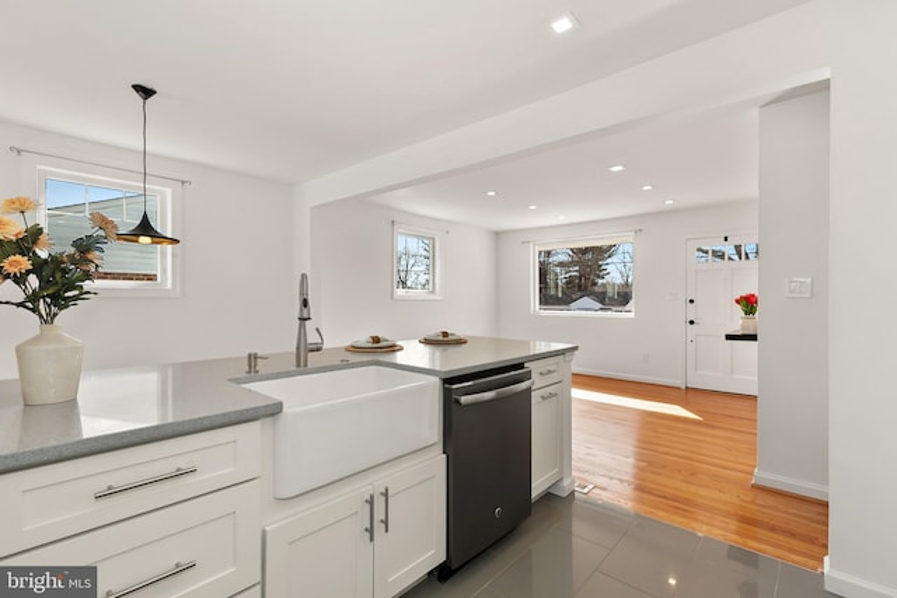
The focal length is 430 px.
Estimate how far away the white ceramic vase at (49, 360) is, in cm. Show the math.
Opposite edges: (49, 324), (49, 404)
True size ≈ 22.9 cm
Apparent size = 404 − 324 = 80 px
Distance from the camera = focal length × true size ÷ apparent size = 430 × 22.9 ÷ 80 = 123.1 cm
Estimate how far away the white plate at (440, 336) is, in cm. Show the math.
Opposite edges: (423, 337), (460, 335)
True size ≈ 24.3 cm
Apparent size = √((460 − 423)² + (337 − 335)²) = 37 px
Distance from the camera = focal length × true size ÷ apparent size = 430 × 24.3 ÷ 37 = 282.4 cm
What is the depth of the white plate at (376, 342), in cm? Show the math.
Opposite edges: (351, 342), (396, 342)
True size ≈ 25.2 cm
Apparent size = 396 − 351 = 45 px
Distance from the camera = focal length × true size ÷ apparent size = 430 × 25.2 ÷ 45 = 240.8 cm
